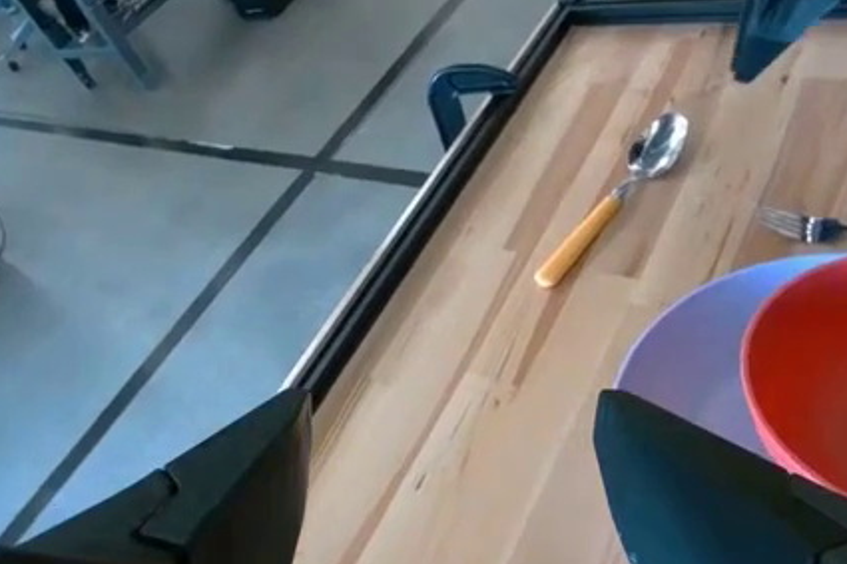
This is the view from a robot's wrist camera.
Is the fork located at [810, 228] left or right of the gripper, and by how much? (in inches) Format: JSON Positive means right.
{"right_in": 10.5}
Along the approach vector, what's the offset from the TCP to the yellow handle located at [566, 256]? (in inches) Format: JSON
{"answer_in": 15.2}
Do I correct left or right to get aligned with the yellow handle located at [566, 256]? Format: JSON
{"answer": "right"}
